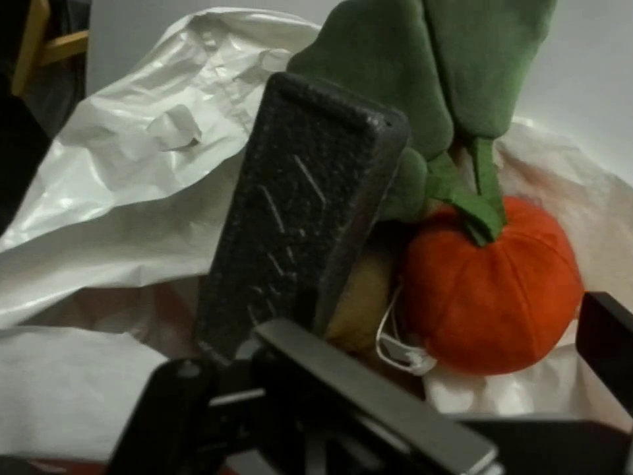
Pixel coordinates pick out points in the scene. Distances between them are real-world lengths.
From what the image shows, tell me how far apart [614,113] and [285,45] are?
177 mm

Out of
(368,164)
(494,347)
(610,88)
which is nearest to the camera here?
(368,164)

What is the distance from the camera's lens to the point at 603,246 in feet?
0.69

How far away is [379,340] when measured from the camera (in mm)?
222

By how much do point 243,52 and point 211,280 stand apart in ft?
0.48

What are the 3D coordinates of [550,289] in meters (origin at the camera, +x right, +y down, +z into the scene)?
(0.091, 0.020, 0.181)

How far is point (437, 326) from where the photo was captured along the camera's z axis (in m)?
0.19

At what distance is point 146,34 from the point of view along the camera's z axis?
0.41m

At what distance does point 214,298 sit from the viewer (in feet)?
0.69

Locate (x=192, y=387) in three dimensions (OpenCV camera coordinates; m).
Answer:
(-0.024, 0.030, 0.098)

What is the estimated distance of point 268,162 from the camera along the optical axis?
0.601 ft

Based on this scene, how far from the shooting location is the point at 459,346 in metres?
0.19

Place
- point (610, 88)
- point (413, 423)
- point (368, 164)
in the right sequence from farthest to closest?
1. point (610, 88)
2. point (368, 164)
3. point (413, 423)

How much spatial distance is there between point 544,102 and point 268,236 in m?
0.15

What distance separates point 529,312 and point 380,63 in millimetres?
115

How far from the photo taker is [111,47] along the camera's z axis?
1.424 ft

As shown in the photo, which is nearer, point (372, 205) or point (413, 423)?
point (413, 423)

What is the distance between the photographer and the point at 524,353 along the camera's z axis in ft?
0.60

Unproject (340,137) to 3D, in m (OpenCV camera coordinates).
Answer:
(0.008, -0.034, 0.163)

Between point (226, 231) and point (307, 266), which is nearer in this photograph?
point (307, 266)

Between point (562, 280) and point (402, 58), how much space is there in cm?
10.9

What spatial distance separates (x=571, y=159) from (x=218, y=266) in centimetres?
16.5
